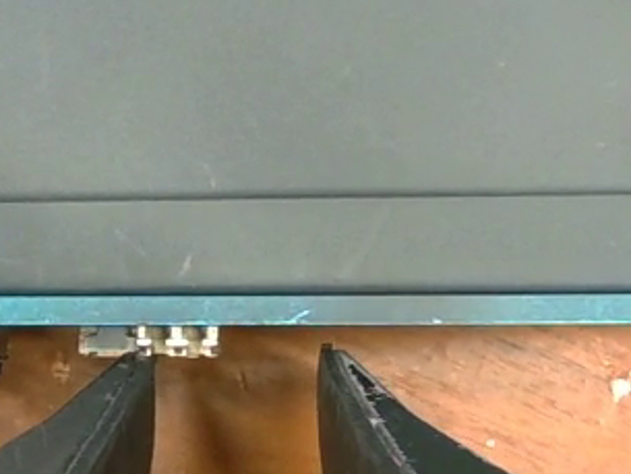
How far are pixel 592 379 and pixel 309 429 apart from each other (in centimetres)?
5.9

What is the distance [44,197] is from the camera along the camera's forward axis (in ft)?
0.428

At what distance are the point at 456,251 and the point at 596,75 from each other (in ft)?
0.122

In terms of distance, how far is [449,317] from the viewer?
13.0cm

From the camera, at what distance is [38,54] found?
0.134 m

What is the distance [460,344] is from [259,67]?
74 millimetres

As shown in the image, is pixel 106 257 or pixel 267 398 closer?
pixel 106 257

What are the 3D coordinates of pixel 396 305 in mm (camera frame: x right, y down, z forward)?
(12, 11, 129)

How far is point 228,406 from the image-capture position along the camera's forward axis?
0.553ft

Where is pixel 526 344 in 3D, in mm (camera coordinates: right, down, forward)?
(43, 22, 172)

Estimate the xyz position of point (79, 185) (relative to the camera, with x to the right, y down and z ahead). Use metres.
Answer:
(-0.039, -0.008, 0.131)

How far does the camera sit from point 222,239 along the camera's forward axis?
130 millimetres

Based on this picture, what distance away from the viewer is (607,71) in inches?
5.40

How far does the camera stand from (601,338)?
0.568 feet

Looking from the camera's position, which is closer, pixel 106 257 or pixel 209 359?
pixel 106 257

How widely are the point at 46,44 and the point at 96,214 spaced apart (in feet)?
0.100

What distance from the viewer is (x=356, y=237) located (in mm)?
131

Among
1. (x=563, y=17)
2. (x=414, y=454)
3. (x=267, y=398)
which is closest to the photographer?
(x=414, y=454)

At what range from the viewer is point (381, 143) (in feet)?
0.438

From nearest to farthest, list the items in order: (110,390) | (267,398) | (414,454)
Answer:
1. (414,454)
2. (110,390)
3. (267,398)

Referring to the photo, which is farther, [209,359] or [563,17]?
[209,359]

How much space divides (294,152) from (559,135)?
4.2 centimetres

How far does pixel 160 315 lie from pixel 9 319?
0.025 meters
